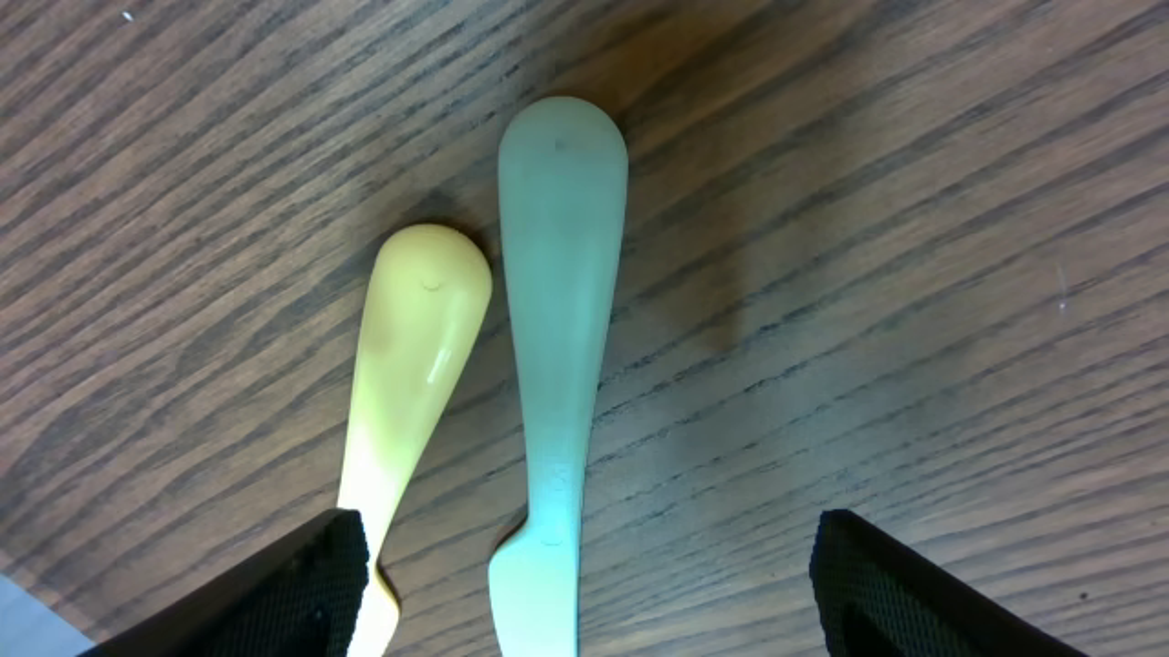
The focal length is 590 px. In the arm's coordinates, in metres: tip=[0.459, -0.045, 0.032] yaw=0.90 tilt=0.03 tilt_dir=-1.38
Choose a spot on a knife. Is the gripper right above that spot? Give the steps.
Knife: pixel (561, 146)
Where the gripper would land: (583, 420)
Error right in the image ≈ -0.004 m
Error up in the image ≈ 0.057 m
Image right, in the arm's axes = (cos(yaw), sin(yaw)) = (cos(0.90), sin(0.90)) = (0.622, 0.783)
Image up, in the arm's axes = (-sin(yaw), cos(yaw)) = (-0.783, 0.622)
Move = error right × image right + error up × image up = -0.004 × (0.622, 0.783) + 0.057 × (-0.783, 0.622) = (-0.047, 0.032) m
Target = tip + move = (0.459, -0.045) + (-0.047, 0.032) = (0.412, -0.013) m
Length of the move = √((-0.047)² + 0.032²) = 0.057 m
Lined up (within 0.02 m)? 0.057 ≥ 0.02, so no
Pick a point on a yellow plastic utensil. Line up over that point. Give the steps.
Yellow plastic utensil: pixel (428, 294)
Where the gripper would land: (583, 420)
Error right in the image ≈ -0.029 m
Error up in the image ≈ 0.030 m
Image right, in the arm's axes = (cos(yaw), sin(yaw)) = (cos(0.90), sin(0.90)) = (0.622, 0.783)
Image up, in the arm's axes = (-sin(yaw), cos(yaw)) = (-0.783, 0.622)
Move = error right × image right + error up × image up = -0.029 × (0.622, 0.783) + 0.030 × (-0.783, 0.622) = (-0.042, -0.004) m
Target = tip + move = (0.459, -0.045) + (-0.042, -0.004) = (0.417, -0.049) m
Length of the move = √((-0.042)² + (-0.004)²) = 0.042 m
Lined up already (within 0.02 m)? 0.042 ≥ 0.02, so no
